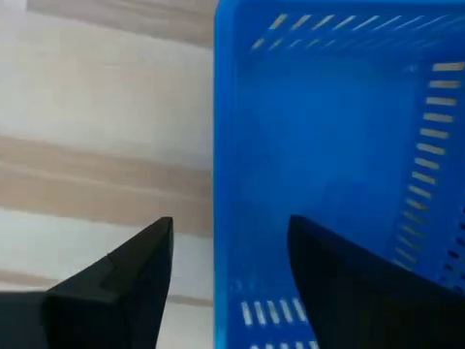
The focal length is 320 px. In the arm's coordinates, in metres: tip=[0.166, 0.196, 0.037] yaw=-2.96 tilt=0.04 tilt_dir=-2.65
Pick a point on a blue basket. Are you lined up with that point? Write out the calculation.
Blue basket: at (362, 83)
Spot straight below the gripper: (219, 179)
Gap right in the picture ≈ 0.065 m
Gap up in the picture ≈ 0.046 m
Picture right, in the arm's axes = (cos(yaw), sin(yaw)) = (cos(-2.96), sin(-2.96)) = (-0.984, -0.181)
Picture up, in the arm's axes = (-sin(yaw), cos(yaw)) = (0.181, -0.984)
Move = gap right * picture right + gap up * picture up = 0.065 * (-0.984, -0.181) + 0.046 * (0.181, -0.984) = (-0.056, -0.057) m
New position = tip + move = (0.166, 0.196) + (-0.056, -0.057) = (0.110, 0.139) m
Length of the move = sqrt((-0.056)^2 + (-0.057)^2) = 0.080 m
Lined up (within 0.02 m)? 0.080 >= 0.02, so no
